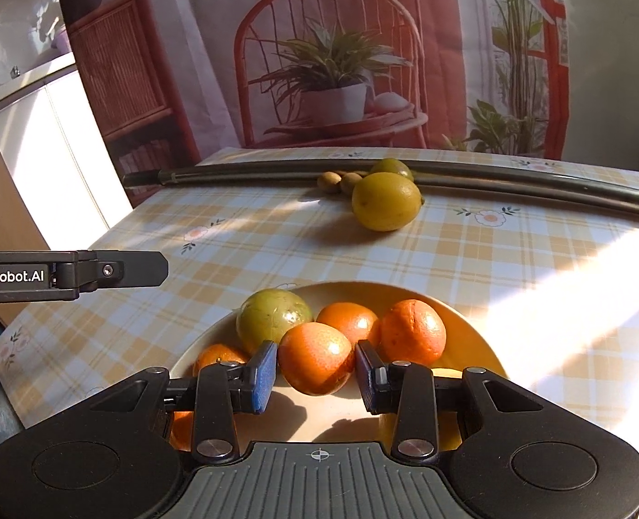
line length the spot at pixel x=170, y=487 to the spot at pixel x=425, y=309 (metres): 0.157
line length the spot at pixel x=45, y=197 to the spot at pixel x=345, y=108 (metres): 1.044
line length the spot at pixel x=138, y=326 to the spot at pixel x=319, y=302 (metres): 0.170
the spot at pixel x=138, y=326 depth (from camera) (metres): 0.271
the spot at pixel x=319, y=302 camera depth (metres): 0.230
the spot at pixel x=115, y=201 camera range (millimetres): 1170
